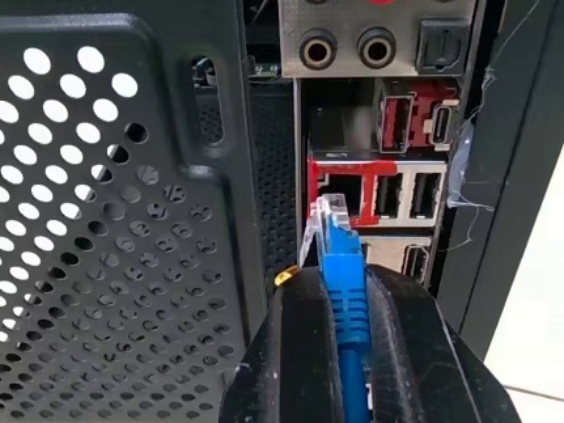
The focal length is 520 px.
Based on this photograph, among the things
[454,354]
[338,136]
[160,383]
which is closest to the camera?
[454,354]

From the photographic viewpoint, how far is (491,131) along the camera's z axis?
0.113 meters

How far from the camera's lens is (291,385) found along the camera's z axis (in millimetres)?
62

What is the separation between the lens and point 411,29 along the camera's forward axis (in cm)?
10.2

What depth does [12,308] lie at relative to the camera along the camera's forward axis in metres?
0.149

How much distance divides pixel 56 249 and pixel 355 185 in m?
0.078

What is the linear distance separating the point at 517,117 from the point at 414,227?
0.036 m

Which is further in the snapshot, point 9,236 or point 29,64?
point 9,236

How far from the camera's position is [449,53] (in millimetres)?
101

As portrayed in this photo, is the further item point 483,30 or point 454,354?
point 483,30

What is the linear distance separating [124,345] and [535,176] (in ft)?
0.411

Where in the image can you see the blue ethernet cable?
(344,317)

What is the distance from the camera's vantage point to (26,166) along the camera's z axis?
120 mm

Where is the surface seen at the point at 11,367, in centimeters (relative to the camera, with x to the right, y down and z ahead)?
(-8.8, 5.0, 16.5)

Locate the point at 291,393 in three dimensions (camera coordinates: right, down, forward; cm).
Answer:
(0.1, 2.2, 6.1)

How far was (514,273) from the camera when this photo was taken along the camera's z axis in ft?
0.452

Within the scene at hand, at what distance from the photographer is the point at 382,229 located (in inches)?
5.21

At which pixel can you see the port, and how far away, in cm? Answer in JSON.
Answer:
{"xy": [350, 189], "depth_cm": 12.5}
